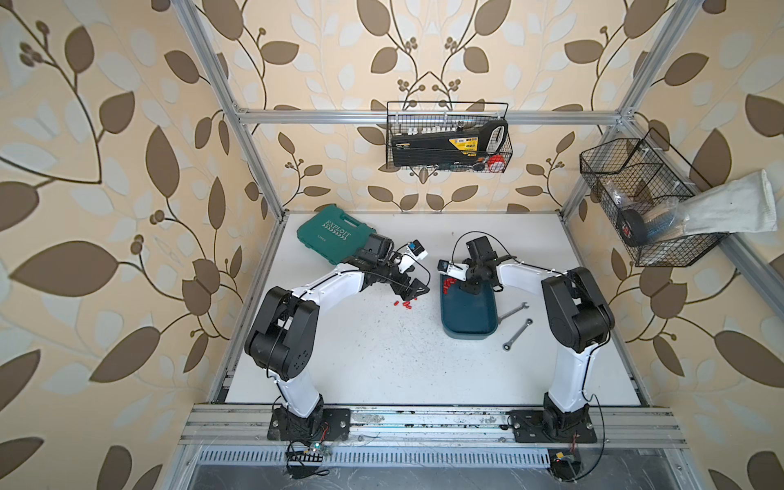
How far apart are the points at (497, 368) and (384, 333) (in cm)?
34.1
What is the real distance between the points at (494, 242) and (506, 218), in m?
0.444
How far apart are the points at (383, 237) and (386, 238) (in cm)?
1.4
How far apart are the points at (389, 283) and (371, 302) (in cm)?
21.0
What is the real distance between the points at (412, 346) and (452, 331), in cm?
13.3
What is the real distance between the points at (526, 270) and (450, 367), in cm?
38.1
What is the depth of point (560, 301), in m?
0.533
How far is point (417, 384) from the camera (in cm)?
82.4
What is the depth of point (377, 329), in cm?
92.3
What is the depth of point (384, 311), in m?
0.964
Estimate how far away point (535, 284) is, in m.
0.611
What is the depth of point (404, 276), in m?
0.797
